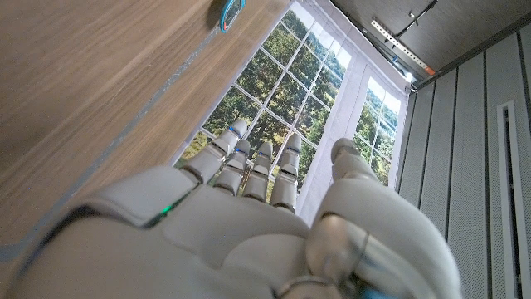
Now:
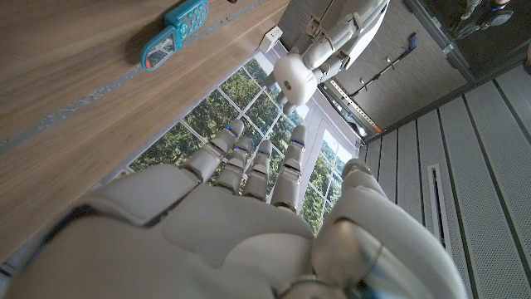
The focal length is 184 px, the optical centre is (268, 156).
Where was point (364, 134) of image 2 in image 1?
[413, 79]
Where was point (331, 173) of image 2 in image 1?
[378, 122]
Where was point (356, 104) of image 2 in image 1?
[403, 45]
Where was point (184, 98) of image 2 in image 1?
[236, 61]
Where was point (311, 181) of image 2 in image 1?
[357, 131]
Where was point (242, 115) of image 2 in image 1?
[286, 72]
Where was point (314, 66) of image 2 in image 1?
moved
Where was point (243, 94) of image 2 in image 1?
[284, 50]
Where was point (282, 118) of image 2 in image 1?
[324, 70]
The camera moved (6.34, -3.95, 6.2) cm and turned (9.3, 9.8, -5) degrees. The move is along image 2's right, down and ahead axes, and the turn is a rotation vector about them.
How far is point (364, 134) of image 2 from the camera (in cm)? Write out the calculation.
Match in image 1: (413, 79)
Lens distortion: small, but non-square pixels can throw off triangulation
Depth by eye ~ 234.7 cm
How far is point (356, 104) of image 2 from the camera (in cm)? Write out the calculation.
Match in image 1: (403, 45)
Lens distortion: small, but non-square pixels can throw off triangulation
Depth by eye ~ 215.0 cm
